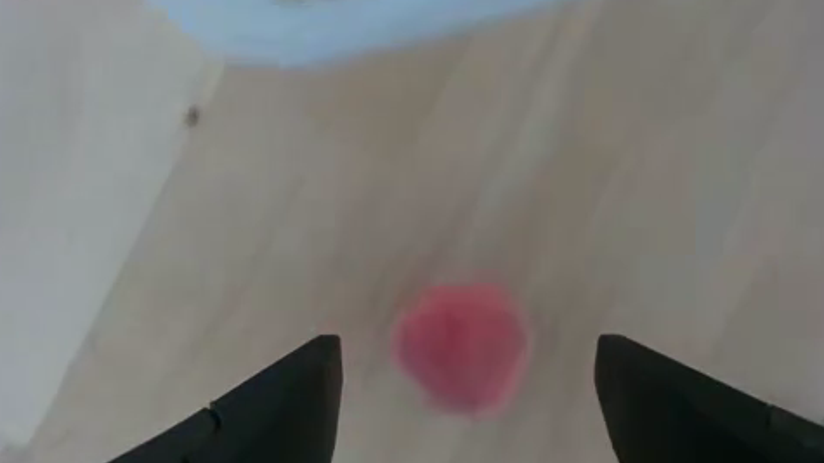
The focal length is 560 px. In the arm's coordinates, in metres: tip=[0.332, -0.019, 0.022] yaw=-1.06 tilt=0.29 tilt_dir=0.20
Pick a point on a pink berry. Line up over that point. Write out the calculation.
Pink berry: pixel (458, 335)
Going straight down, the gripper lands at: (453, 335)
Offset right in the image ≈ 0.002 m
Offset up in the image ≈ 0.000 m
Image right, in the arm's axes = (cos(yaw), sin(yaw)) = (cos(-1.06), sin(-1.06)) = (0.489, -0.872)
Image up, in the arm's axes = (-sin(yaw), cos(yaw)) = (0.872, 0.489)
Move = offset right × image right + offset up × image up = 0.002 × (0.489, -0.872) + 0.000 × (0.872, 0.489) = (0.001, -0.002) m
Target = tip + move = (0.332, -0.019) + (0.001, -0.002) = (0.333, -0.021) m
Distance to move = √(0.001² + (-0.002)²) = 0.002 m
Lined up before moving (within 0.02 m)? 0.002 < 0.02, so yes
